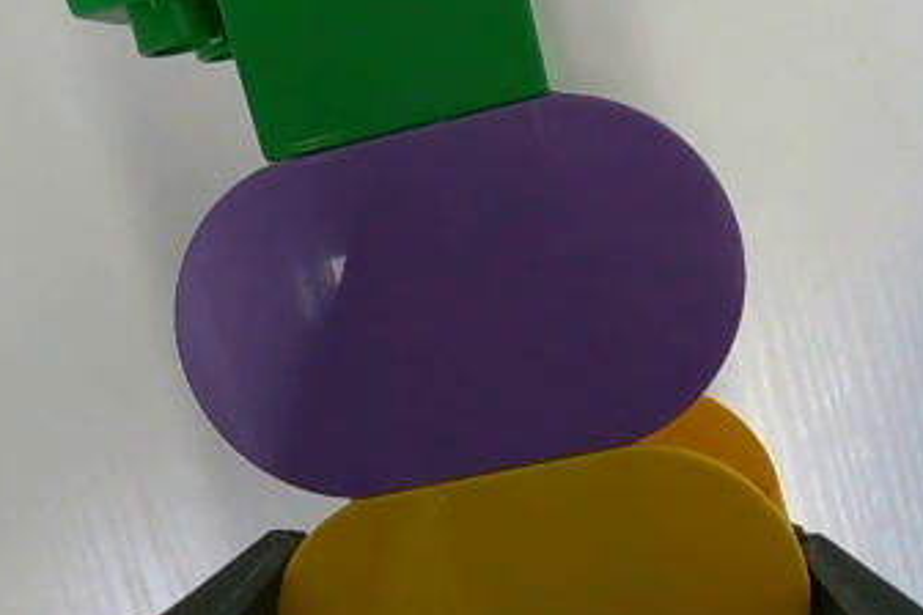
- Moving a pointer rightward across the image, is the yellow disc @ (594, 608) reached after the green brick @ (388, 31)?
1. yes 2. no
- 1
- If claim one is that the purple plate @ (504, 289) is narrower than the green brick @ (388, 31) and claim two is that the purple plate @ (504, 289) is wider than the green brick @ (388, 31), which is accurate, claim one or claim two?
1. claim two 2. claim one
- 1
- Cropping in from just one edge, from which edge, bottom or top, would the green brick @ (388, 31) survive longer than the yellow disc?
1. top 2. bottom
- 2
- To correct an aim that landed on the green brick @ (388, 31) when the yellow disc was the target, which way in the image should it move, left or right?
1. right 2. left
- 1
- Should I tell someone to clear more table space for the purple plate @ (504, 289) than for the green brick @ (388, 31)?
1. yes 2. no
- 1
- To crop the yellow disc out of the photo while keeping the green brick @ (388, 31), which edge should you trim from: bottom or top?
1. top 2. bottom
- 2
